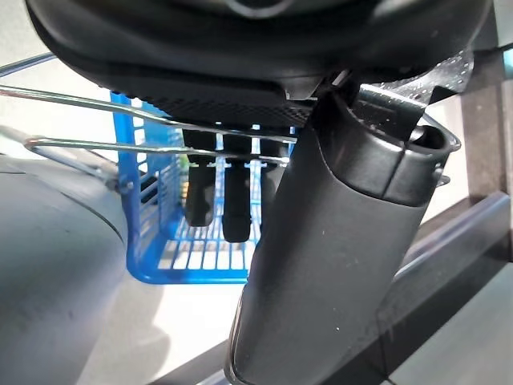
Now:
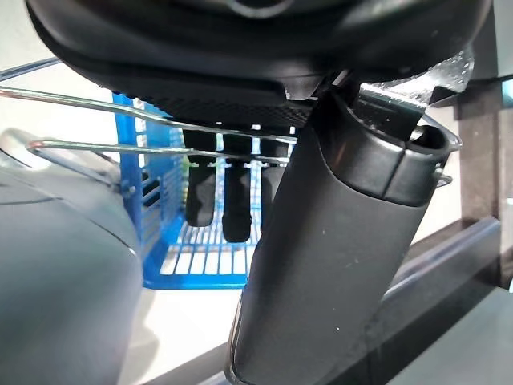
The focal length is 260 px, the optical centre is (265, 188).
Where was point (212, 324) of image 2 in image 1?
[221, 317]
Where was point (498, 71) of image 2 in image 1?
[499, 41]
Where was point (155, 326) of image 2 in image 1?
[164, 322]
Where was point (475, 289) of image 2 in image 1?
[487, 266]
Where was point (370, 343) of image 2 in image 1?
[382, 326]
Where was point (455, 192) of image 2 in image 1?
[461, 169]
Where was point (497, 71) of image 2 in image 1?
[497, 42]
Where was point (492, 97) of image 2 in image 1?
[494, 69]
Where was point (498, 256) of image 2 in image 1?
[509, 231]
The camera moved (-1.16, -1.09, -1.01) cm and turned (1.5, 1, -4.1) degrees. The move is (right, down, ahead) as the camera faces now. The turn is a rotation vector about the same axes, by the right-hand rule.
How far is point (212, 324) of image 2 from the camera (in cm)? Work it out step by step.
In image 1: (221, 317)
Lens distortion: small
Corrected for the turn = (221, 317) rotated by (-1.5, -1, 4.1) degrees = (206, 322)
Shift in x = 206 - 212 = -6 px, too small to triangulate
Depth by eye ≈ 71.0 cm
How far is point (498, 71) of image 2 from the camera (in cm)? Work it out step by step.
In image 1: (499, 41)
Lens distortion: small
Corrected for the turn = (499, 41) rotated by (-1.5, -1, 4.1) degrees = (497, 68)
Shift in y = 68 - 71 = -3 px, too small to triangulate
Depth by eye ≈ 97.0 cm
